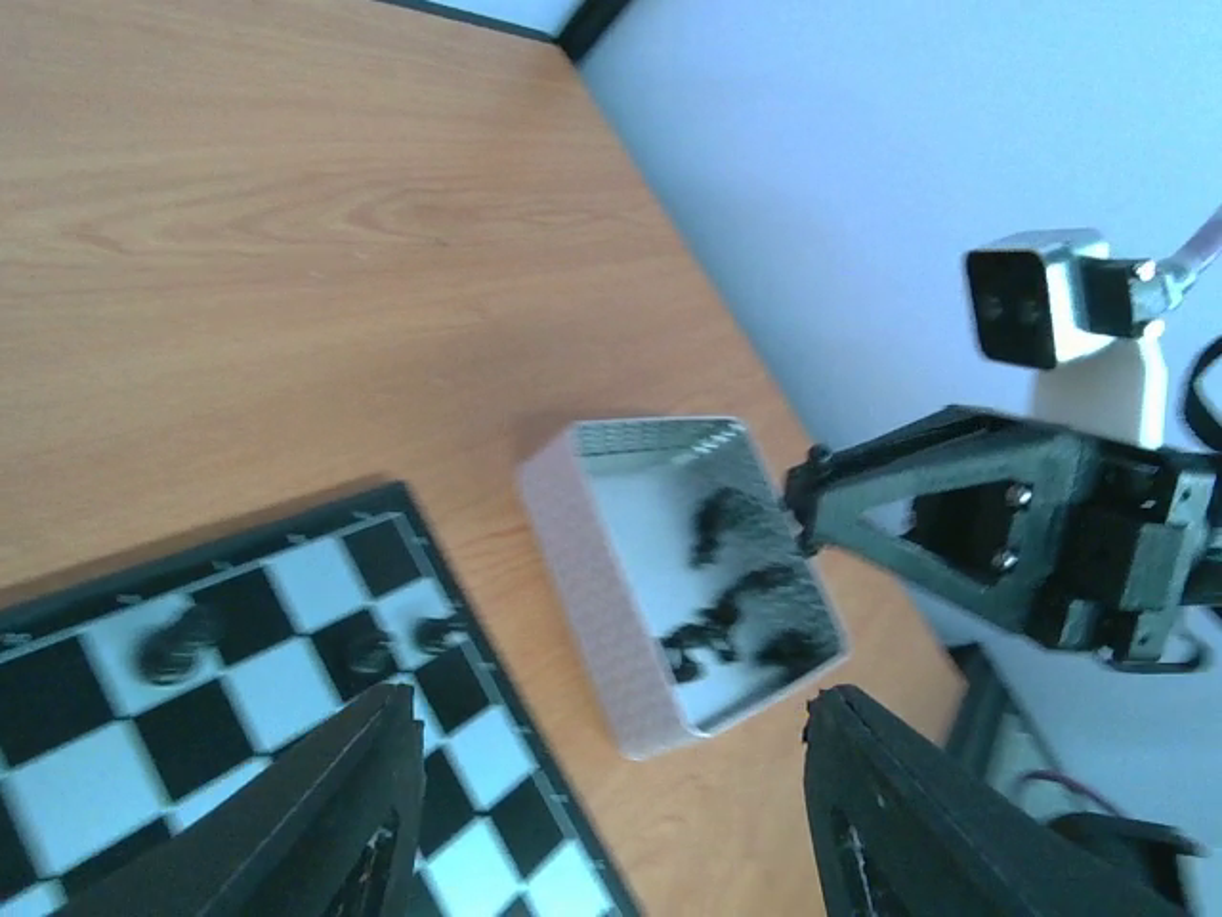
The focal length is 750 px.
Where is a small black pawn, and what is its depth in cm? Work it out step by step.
Pixel: (167, 658)
Edges: (146, 679), (214, 610)
Size in the image = √((214 - 146)² + (679 - 610)²) = 97 px
True size ≈ 3.1 cm
Depth = focal length · true size / size in the image = 750 · 3.1 / 97 = 24.0 cm
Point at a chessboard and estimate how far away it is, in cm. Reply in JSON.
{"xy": [121, 755], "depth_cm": 22.8}
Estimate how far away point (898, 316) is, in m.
0.67
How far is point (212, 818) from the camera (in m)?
0.06
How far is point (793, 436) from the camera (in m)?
0.66
